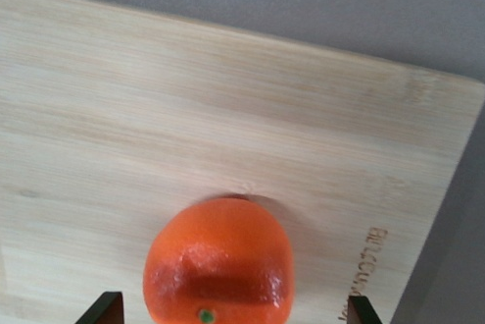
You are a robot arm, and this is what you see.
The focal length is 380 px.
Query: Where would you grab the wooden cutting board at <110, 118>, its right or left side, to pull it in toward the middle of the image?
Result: Right
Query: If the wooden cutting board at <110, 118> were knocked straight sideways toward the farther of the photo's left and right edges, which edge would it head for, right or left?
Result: Right
